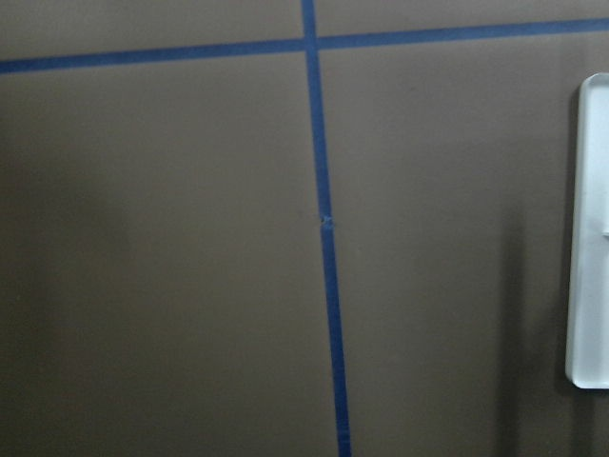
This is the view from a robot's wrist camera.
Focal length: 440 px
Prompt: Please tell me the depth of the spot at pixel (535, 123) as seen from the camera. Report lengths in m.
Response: 0.340 m

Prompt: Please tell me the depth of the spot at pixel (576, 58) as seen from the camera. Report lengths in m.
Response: 0.338 m

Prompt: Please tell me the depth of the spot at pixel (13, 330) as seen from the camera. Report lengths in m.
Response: 0.337 m

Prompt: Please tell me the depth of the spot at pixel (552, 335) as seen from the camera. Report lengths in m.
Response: 0.347 m

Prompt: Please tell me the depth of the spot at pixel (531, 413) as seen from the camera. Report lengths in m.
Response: 0.349 m

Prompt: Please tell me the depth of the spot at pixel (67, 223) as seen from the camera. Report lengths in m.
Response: 0.334 m

